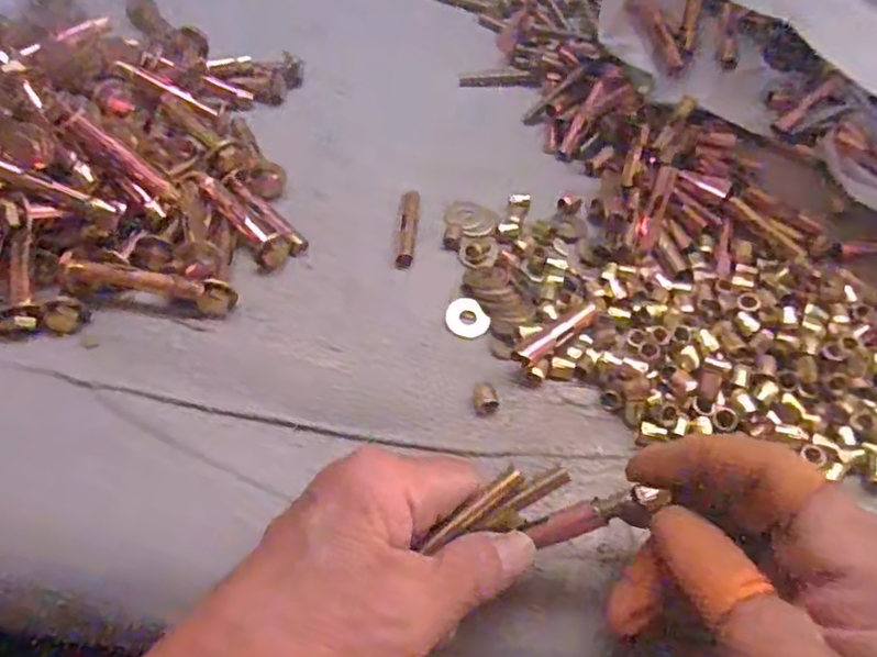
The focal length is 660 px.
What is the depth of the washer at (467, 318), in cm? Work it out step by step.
Edge pixels: (444, 319), (490, 319)
True size ≈ 2.2 cm
Size in pixels = 490 - 444 = 46 px
Distance from the camera = focal length · true size / size in pixels = 660 · 2.2 / 46 = 31.6 cm
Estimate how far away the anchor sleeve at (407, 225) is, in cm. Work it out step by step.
Edge pixels: (411, 190), (404, 269)
True size ≈ 4.1 cm
Size in pixels = √((411 - 404)² + (269 - 190)²) = 79 px
Distance from the camera = focal length · true size / size in pixels = 660 · 4.1 / 79 = 34.3 cm
